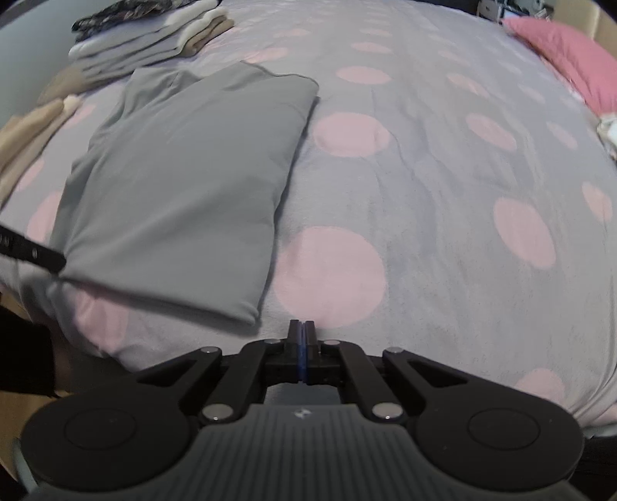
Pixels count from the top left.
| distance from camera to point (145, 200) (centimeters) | 20.6 |
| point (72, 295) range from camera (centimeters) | 19.1 |
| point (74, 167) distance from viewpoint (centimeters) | 20.8 |
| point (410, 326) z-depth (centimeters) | 16.9 |
